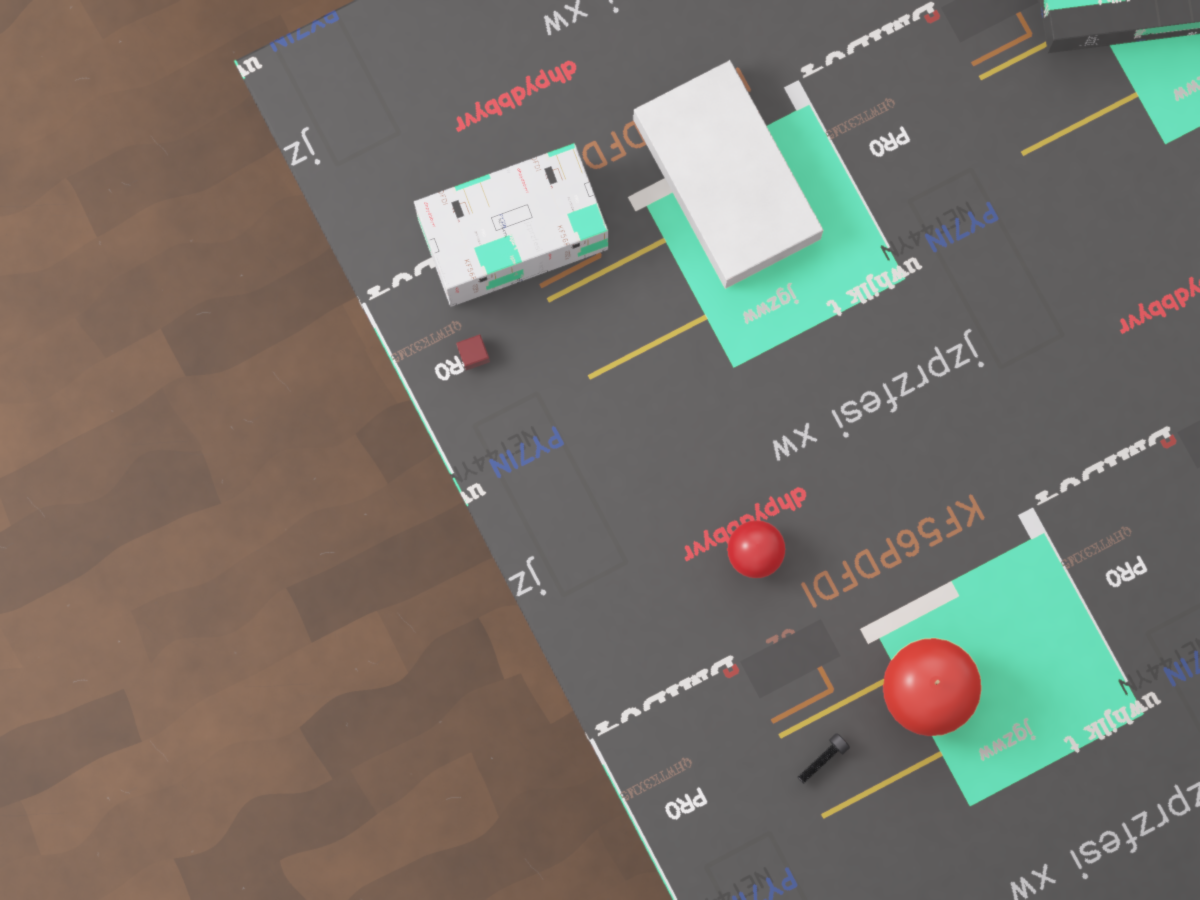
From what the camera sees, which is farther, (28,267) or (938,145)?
(28,267)

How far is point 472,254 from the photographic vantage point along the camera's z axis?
2610 mm

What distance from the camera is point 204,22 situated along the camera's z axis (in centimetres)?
335.6

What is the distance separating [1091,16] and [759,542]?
475mm

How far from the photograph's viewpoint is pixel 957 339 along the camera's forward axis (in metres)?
2.669

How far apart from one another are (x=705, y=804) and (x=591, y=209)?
449 millimetres

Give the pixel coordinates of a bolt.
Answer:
[826, 756]

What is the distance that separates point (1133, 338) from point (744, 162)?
0.323 meters

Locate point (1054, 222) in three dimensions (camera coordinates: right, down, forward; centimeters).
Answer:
(34.5, -17.3, 268.2)

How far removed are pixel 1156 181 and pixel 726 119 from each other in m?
0.332

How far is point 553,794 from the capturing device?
3.242 m

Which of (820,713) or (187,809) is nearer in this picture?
(820,713)

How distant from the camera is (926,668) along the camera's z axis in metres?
2.565

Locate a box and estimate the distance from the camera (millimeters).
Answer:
(512, 225), 2613 millimeters

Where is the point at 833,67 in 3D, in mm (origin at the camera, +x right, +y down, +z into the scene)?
(179, -293, 2701)

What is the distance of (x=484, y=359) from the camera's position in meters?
2.648

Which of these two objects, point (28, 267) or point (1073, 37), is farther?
point (28, 267)

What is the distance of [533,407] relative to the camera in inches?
104.77

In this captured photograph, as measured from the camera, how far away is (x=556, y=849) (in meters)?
3.235
